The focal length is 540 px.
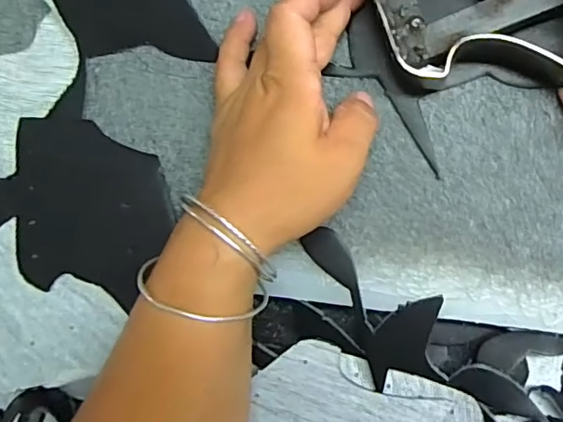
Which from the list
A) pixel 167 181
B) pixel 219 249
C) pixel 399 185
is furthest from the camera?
pixel 167 181

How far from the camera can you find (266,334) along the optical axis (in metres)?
0.35

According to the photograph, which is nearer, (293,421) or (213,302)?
(213,302)

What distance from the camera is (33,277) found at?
34.4 centimetres

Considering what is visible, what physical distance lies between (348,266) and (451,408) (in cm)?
9.8

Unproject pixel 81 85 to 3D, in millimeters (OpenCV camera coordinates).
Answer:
(-118, -76, 344)

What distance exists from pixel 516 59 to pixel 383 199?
104mm

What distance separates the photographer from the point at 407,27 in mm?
278

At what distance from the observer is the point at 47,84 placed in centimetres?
34.4

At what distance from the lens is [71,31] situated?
344mm

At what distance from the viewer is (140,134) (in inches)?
13.25

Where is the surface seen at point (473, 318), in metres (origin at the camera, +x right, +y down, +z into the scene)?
(0.106, 0.059, 0.285)

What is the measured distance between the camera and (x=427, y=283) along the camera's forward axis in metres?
0.29

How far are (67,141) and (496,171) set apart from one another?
25.3 cm

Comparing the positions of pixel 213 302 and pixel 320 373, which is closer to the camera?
pixel 213 302

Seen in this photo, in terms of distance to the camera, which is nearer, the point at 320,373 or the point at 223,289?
the point at 223,289

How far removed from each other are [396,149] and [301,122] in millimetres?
73

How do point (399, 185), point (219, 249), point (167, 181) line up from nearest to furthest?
1. point (219, 249)
2. point (399, 185)
3. point (167, 181)

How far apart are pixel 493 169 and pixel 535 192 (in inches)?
1.03

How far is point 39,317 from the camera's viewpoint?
0.35 meters

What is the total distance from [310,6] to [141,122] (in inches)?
5.06

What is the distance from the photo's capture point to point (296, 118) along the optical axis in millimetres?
253

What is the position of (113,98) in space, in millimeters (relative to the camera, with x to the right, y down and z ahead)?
(-98, -68, 341)
